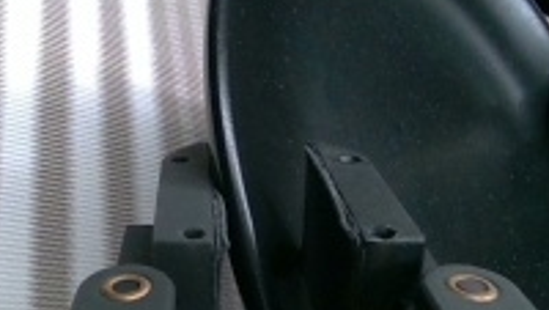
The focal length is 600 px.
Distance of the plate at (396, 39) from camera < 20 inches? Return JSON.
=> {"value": true}
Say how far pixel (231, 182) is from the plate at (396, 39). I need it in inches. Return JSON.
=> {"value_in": 5.1}
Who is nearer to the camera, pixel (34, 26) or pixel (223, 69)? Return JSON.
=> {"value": "pixel (223, 69)"}
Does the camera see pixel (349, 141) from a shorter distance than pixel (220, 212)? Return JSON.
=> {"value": false}
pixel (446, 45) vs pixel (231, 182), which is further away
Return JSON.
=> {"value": "pixel (446, 45)"}
